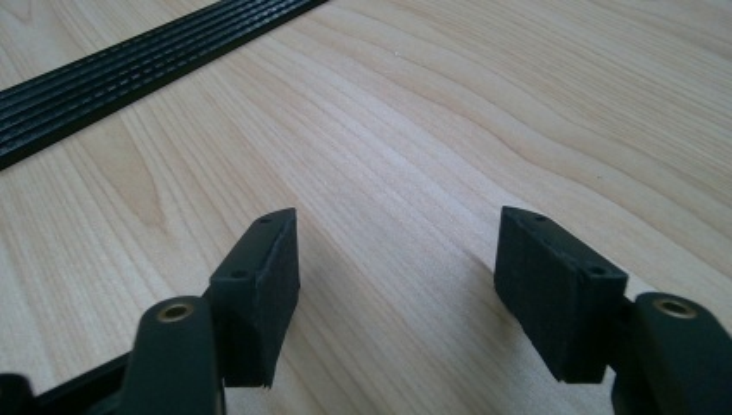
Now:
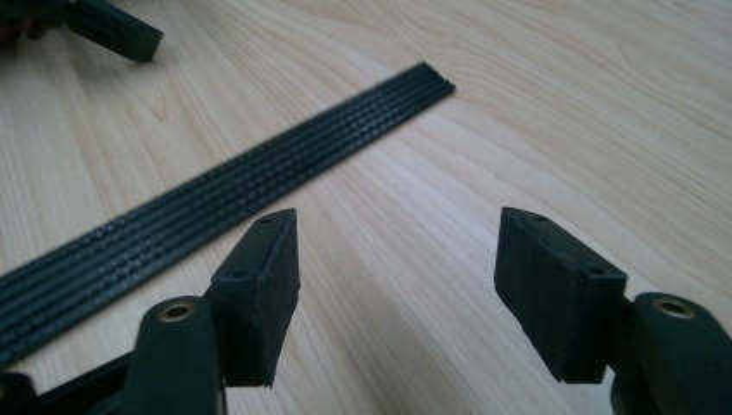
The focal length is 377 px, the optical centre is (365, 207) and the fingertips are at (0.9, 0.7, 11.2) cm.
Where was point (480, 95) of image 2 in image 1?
out of view
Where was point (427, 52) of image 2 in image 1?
out of view
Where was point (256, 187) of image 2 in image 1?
[129, 75]
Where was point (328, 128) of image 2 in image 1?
[216, 19]
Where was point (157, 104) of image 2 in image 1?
[22, 8]
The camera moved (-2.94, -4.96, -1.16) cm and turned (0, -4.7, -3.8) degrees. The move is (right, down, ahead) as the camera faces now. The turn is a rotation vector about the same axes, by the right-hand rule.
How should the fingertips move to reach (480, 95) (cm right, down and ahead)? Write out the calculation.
Same point in image 1: out of view, so can't triangulate
Depth ~ 19.5 cm
Right of the camera = (x - centre x) * depth / focal length = (480 - 365) * 19.5 / 377 = 5.9 cm
Down from the camera = (y - centre y) * depth / focal length = (95 - 207) * 19.5 / 377 = -5.8 cm
Offset = (right, down, depth) - fingertips = (5.9, -5.8, 19.5) - (0.9, 0.7, 11.2) = (5.0, -6.5, 8.3) cm
Between the fingers? no
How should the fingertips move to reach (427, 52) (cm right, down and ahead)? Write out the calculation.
Same point in image 1: out of view, so can't triangulate
Depth ~ 21.5 cm
Right of the camera = (x - centre x) * depth / focal length = (427 - 365) * 21.5 / 377 = 3.5 cm
Down from the camera = (y - centre y) * depth / focal length = (52 - 207) * 21.5 / 377 = -8.8 cm
Offset = (right, down, depth) - fingertips = (3.5, -8.8, 21.5) - (0.9, 0.7, 11.2) = (2.6, -9.5, 10.3) cm
Between the fingers? no
